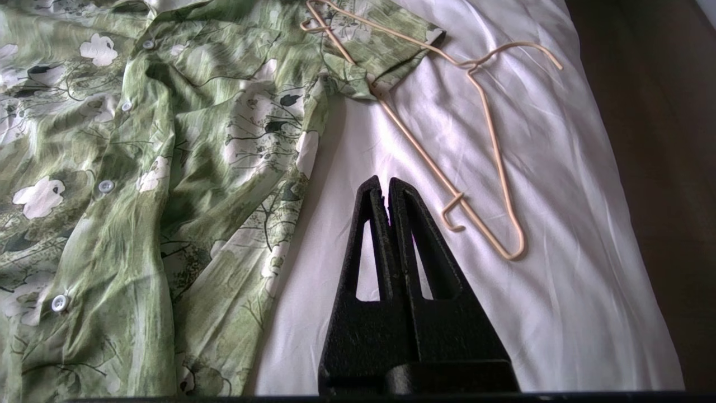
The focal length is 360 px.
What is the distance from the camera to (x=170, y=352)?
25.3 cm

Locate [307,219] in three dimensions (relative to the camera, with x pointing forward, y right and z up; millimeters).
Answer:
(310, -44, -14)

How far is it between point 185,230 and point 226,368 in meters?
0.116

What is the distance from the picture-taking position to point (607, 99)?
1.245 m

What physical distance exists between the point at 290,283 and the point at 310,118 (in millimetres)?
154

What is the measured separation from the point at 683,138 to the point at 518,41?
1133mm

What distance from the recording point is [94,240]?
29.4 cm

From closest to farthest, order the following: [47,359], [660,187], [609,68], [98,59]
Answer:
1. [47,359]
2. [98,59]
3. [660,187]
4. [609,68]

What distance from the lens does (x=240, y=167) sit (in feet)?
1.108

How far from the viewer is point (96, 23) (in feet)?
1.496

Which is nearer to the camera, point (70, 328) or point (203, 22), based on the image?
point (70, 328)

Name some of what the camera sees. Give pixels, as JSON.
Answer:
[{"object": "hanger", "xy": [494, 140]}]

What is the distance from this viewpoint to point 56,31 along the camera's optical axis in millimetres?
436

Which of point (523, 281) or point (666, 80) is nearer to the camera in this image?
point (523, 281)

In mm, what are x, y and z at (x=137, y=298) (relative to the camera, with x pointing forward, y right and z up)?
(262, -164, -70)

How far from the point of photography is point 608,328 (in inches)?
10.34

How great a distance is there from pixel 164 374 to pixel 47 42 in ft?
1.467

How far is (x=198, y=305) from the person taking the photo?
0.893 ft
